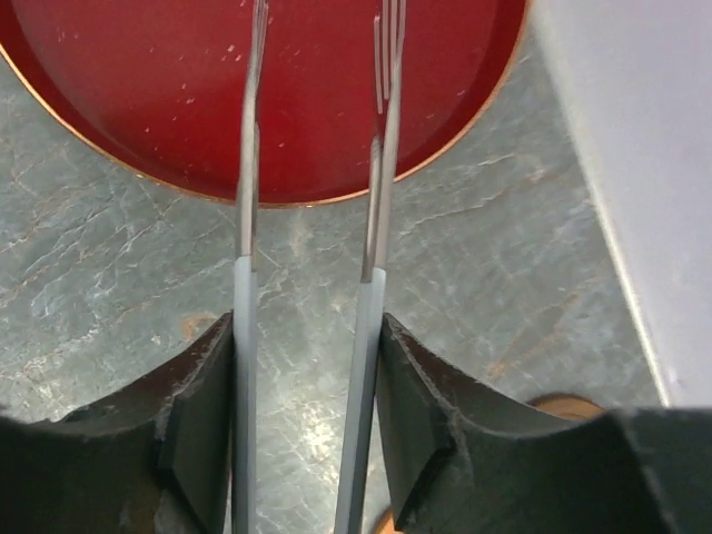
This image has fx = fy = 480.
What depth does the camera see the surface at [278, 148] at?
About 10.5 in.
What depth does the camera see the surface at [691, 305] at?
About 12.8 in.
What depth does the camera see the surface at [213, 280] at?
About 10.2 in.
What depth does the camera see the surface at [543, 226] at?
About 12.2 in.
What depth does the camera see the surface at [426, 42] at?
About 11.5 in.
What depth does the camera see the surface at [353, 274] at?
About 11.0 in.
